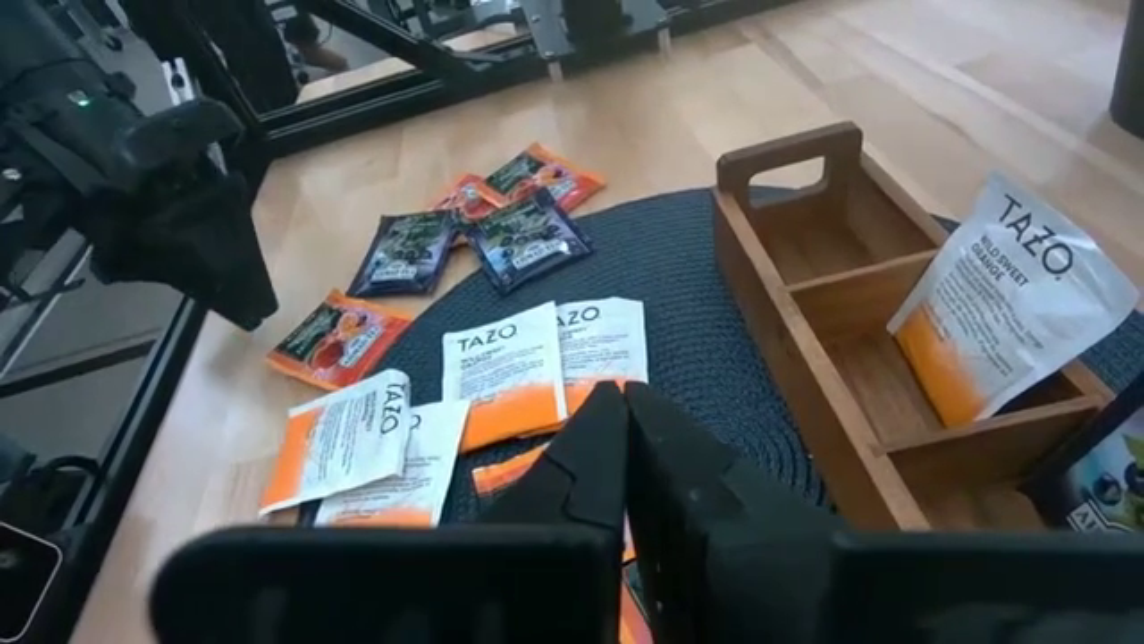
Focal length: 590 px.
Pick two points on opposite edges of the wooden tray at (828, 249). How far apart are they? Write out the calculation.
True size ≈ 18.6 cm
Edge pixels: (718, 183), (1039, 519)
Size in pixels = √((1039 − 718)² + (519 − 183)²) = 465 px
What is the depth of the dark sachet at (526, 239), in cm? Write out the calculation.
True size ≈ 6.2 cm
Edge pixels: (482, 261), (569, 219)
Size in pixels = √((569 − 482)² + (261 − 219)²) = 97 px
Distance from the camera = focal length × true size / size in pixels = 590 × 6.2 / 97 = 37.7 cm
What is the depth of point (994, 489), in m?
0.200
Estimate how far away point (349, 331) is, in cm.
35.7
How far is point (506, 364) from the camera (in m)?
0.302
